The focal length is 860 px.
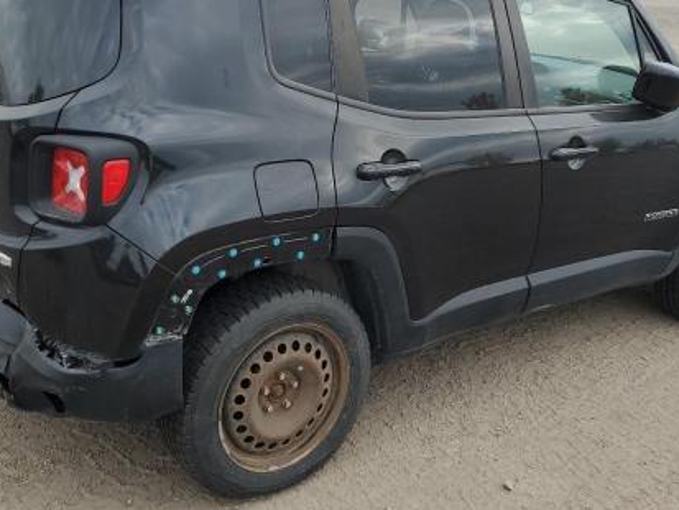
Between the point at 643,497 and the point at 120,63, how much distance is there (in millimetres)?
2308

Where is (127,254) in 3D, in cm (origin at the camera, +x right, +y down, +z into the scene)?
(-59, 0, 242)

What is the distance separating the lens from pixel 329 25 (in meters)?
2.81

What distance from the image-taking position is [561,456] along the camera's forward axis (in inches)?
131

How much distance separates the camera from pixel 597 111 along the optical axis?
359 centimetres

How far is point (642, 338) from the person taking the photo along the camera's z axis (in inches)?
172

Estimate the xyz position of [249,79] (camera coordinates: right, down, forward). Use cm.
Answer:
(-27, -53, 261)

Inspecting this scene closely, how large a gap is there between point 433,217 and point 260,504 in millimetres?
1145

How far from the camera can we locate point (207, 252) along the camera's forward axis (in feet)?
8.23

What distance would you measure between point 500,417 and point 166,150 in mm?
1881

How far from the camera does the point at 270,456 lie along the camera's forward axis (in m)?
2.99

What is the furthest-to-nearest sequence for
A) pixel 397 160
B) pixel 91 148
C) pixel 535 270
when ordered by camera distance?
pixel 535 270, pixel 397 160, pixel 91 148

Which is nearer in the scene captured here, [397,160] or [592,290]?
[397,160]

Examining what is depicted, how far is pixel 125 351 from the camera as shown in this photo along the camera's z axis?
2.54 meters

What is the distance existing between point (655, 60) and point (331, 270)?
2025mm

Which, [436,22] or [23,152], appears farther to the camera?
[436,22]

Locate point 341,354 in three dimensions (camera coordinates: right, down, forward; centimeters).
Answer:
(1, 34, 301)

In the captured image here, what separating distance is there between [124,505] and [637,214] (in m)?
2.45

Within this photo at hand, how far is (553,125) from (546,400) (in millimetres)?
1187

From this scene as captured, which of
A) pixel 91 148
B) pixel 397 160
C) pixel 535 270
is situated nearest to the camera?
pixel 91 148

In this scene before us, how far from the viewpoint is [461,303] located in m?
3.29

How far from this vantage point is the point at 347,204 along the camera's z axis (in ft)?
9.10
